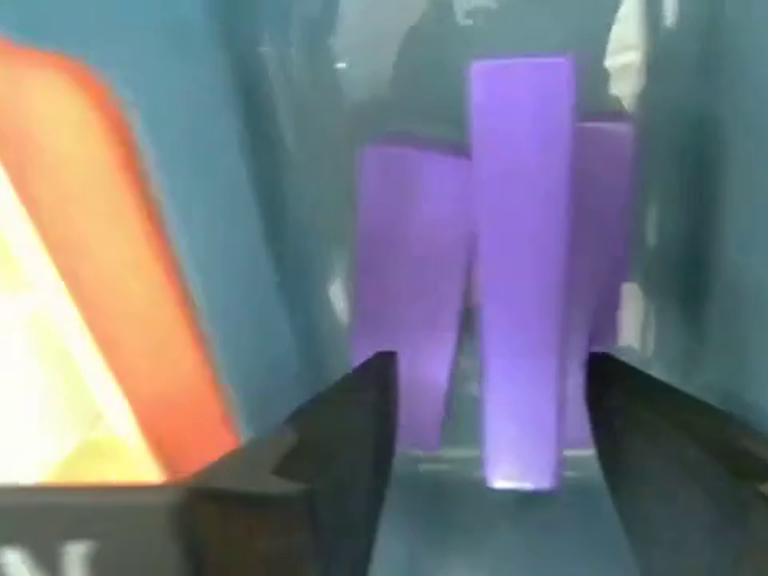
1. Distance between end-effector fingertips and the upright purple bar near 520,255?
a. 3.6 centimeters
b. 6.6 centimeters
a
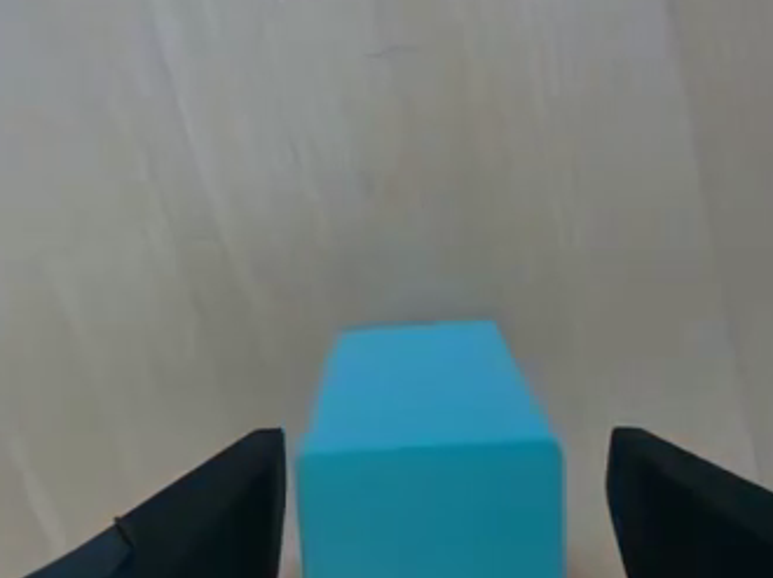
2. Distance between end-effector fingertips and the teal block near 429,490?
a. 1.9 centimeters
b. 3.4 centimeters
a
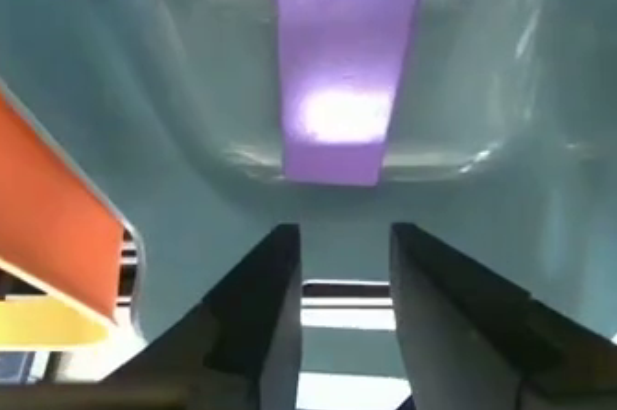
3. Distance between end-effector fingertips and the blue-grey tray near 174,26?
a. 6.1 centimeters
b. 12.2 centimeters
a
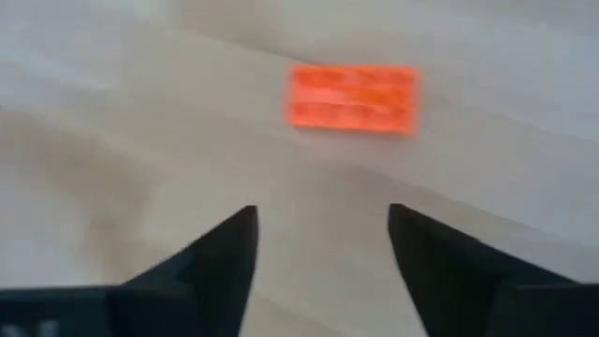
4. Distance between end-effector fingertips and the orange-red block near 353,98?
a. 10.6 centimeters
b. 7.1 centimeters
b
